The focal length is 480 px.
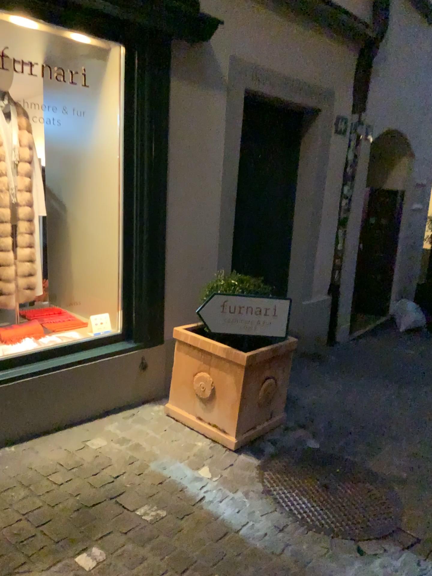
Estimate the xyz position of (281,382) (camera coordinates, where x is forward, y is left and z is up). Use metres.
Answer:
(2.88, -0.40, -0.61)

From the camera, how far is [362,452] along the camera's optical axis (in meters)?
2.81

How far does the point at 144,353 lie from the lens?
10.2 feet

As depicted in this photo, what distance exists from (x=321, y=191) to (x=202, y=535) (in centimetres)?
337

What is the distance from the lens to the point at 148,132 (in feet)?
9.37

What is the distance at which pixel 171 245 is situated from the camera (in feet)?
10.4

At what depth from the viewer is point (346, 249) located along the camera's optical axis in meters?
4.90

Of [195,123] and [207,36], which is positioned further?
[195,123]

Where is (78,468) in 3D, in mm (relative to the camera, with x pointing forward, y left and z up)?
(2303, 657, -898)

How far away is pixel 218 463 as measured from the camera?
2498 mm

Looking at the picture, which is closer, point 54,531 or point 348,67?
point 54,531

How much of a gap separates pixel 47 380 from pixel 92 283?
1161mm

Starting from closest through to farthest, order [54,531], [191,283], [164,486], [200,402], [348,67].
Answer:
[54,531] < [164,486] < [200,402] < [191,283] < [348,67]

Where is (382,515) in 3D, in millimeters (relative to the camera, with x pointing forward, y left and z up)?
(2240, -785, -1095)

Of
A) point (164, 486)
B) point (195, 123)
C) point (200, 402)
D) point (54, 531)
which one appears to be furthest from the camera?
point (195, 123)

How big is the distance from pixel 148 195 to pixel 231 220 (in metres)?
0.93

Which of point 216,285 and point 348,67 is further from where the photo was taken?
point 348,67

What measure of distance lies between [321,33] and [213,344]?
9.37 ft

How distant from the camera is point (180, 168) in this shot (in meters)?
3.12

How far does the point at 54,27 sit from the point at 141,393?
218cm

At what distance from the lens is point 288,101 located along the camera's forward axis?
388 cm

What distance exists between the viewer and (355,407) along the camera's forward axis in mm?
3467

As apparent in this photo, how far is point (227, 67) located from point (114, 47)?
2.71ft
